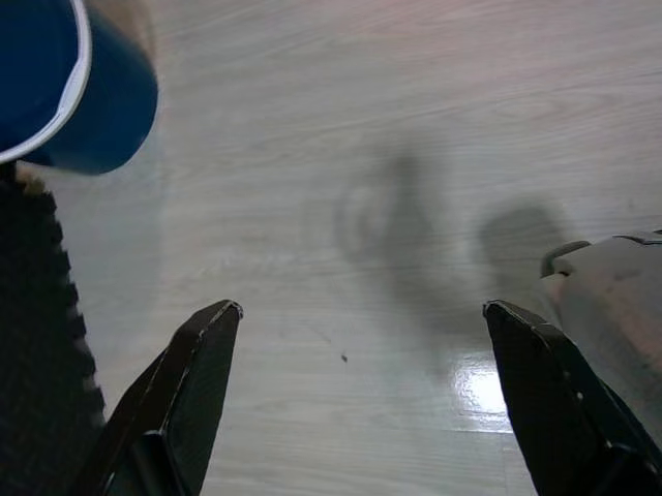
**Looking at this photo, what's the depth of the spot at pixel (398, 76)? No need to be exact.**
About 51 cm.

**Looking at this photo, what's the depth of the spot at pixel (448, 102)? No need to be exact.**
About 49 cm.

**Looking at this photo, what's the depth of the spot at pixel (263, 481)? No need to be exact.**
About 56 cm.

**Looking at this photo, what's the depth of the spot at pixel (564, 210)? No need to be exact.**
About 44 cm.

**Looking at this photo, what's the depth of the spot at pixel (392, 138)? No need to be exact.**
About 51 cm.

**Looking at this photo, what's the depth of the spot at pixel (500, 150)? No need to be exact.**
About 47 cm.

